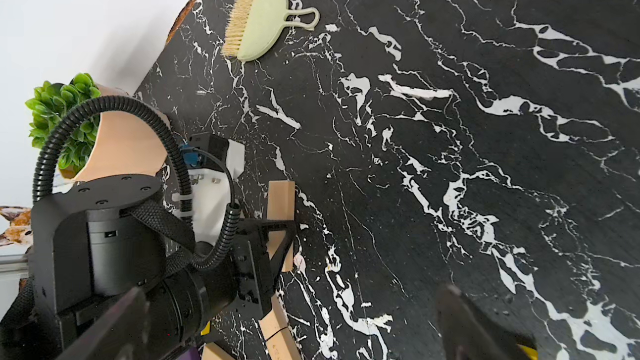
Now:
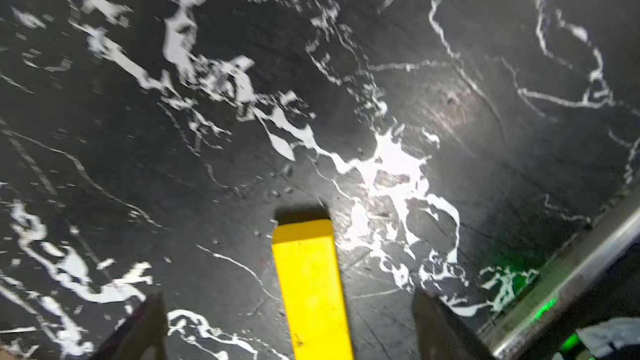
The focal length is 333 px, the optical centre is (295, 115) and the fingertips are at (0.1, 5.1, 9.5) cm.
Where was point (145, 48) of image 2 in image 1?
[433, 192]
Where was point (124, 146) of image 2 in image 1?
[403, 239]
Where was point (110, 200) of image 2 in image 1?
[383, 267]
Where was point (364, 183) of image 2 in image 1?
[572, 336]
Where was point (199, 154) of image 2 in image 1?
[447, 262]
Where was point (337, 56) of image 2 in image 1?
[562, 237]
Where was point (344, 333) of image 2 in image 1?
out of view
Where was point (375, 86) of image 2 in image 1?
[591, 267]
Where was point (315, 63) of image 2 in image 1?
[543, 236]
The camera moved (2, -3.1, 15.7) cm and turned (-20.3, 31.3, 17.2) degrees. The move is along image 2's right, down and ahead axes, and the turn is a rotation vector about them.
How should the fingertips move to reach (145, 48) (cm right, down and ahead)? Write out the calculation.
Match in image 1: (433, 192)
Lens distortion: small
With the camera's turn undone = (433, 192) rotated by (20.3, -31.3, -17.2) degrees = (242, 56)
Parallax in x = 242 - 145 = 97 px
Pixels from centre = 242 - 295 = -53 px
Depth = (focal length × move right - pixels from centre × move ahead) / parallax = (333 × 2 - (-53) × 15.7) / 97 = (666 - (-832.1)) / 97 = 1498.1 / 97 = 15.4 cm
Right of the camera ≈ -7.0 cm
Down from the camera ≈ -2.9 cm
From the fingertips = (right, down, depth) - fingertips = (-7.0, -2.9, 15.4) - (0.1, 5.1, 9.5) = (-7.1, -8.0, 5.9) cm
Between the fingers? no
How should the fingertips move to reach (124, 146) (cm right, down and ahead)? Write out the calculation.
Match in image 1: (403, 239)
Lens distortion: small
With the camera's turn undone = (403, 239) rotated by (20.3, -31.3, -17.2) degrees = (228, 105)
Parallax in x = 228 - 124 = 104 px
Pixels from centre = 228 - 295 = -67 px
Depth = (focal length × move right - pixels from centre × move ahead) / parallax = (333 × 2 - (-67) × 15.7) / 104 = (666 - (-1051.9)) / 104 = 1717.9 / 104 = 16.5 cm
Right of the camera ≈ -8.4 cm
Down from the camera ≈ 1.4 cm
From the fingertips = (right, down, depth) - fingertips = (-8.4, 1.4, 16.5) - (0.1, 5.1, 9.5) = (-8.5, -3.7, 7.0) cm
Between the fingers? no
